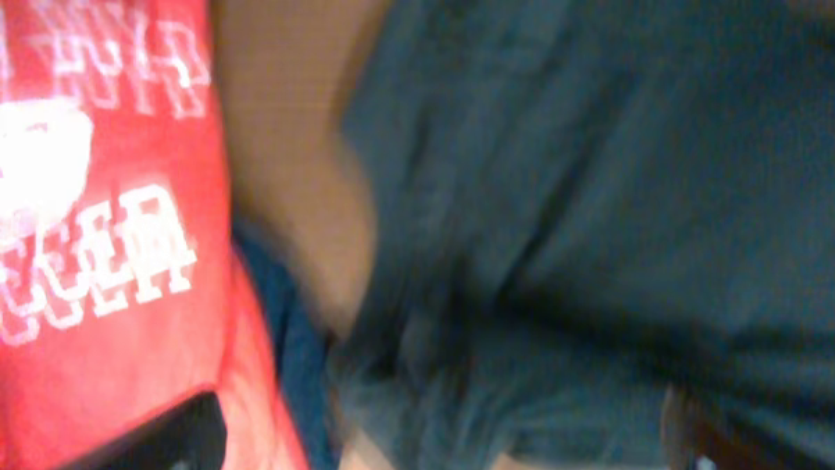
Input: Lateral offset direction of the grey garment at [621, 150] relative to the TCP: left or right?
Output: Right.
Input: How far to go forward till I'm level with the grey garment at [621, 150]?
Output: 198 millimeters.
